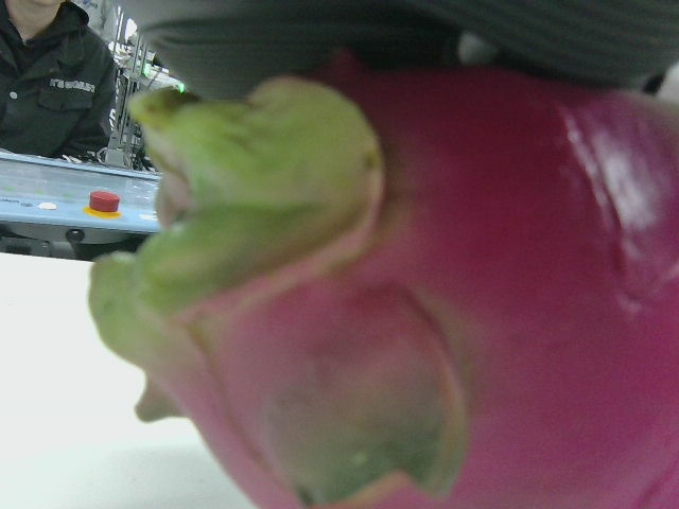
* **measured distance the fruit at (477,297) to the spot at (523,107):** 31 mm.
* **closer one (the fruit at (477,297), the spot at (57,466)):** The fruit at (477,297).
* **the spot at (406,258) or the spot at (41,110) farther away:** The spot at (41,110).
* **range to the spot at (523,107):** 79 mm.
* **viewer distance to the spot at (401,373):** 85 mm.
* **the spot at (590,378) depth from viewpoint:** 80 mm.
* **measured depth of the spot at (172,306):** 97 mm.
